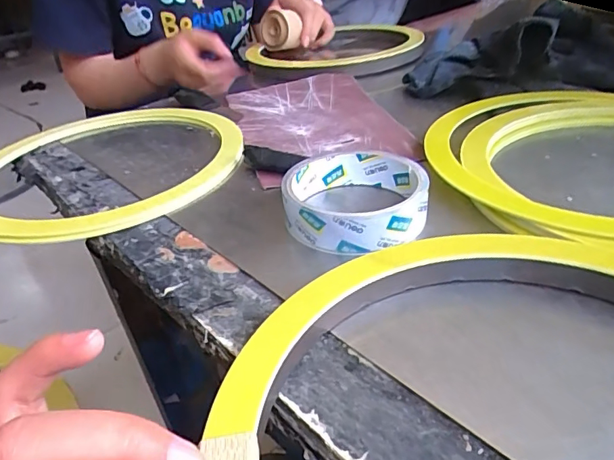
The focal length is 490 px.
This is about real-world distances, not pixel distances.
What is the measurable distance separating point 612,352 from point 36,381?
0.727 ft

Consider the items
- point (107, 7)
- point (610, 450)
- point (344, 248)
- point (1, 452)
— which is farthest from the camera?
point (107, 7)

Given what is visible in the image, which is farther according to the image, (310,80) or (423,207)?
(310,80)

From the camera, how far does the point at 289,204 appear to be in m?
0.287

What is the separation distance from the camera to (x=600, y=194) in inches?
12.17

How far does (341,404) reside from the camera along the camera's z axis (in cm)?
19.5

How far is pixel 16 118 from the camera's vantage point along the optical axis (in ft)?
5.949

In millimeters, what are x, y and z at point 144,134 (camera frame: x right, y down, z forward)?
(-151, -88, 454)

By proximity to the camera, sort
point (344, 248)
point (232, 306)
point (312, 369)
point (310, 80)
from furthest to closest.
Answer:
point (310, 80) > point (344, 248) > point (232, 306) > point (312, 369)

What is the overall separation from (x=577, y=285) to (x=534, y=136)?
19.2cm

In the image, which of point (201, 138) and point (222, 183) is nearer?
point (222, 183)

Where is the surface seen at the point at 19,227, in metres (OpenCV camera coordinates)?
(-0.187, -0.002, 0.319)

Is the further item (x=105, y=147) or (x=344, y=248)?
(x=105, y=147)

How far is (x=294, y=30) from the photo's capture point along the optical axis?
2.167 ft

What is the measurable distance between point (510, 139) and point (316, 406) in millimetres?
281

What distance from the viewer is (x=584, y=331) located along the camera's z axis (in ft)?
0.708

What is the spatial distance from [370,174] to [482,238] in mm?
107

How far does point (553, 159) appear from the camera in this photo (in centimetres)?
35.4

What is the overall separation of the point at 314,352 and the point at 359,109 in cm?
29.6

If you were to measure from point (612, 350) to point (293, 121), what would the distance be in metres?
0.320

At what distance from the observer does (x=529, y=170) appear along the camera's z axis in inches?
13.64

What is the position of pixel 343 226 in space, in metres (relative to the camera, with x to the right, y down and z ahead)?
(0.020, -0.002, 0.266)

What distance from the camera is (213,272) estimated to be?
0.897 ft
